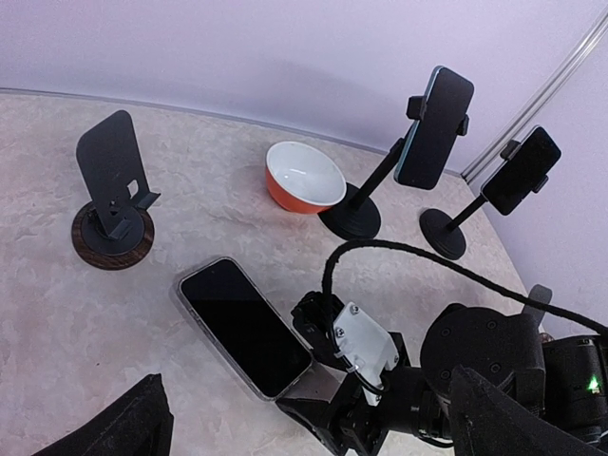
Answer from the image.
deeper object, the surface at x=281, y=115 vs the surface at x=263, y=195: the surface at x=281, y=115
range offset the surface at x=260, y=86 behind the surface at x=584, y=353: 371 mm
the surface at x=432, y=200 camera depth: 677 mm
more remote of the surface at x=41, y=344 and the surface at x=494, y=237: the surface at x=494, y=237
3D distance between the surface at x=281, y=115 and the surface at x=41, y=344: 518 mm
